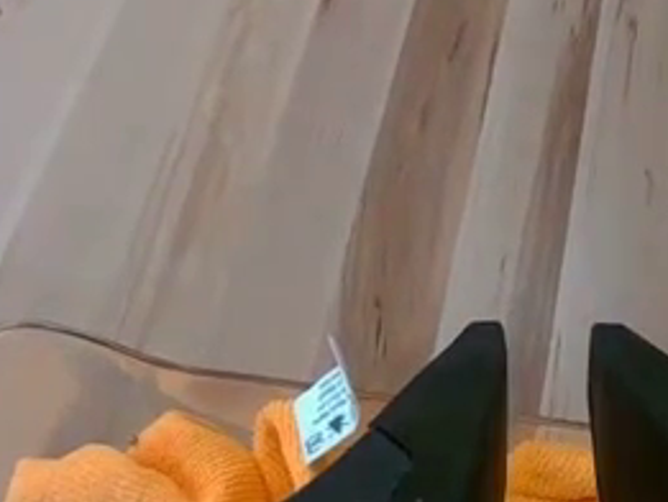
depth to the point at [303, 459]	219 mm.
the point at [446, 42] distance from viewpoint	382 mm.
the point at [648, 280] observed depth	324 mm.
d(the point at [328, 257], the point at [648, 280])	131 mm.
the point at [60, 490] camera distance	251 mm.
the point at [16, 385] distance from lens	339 mm.
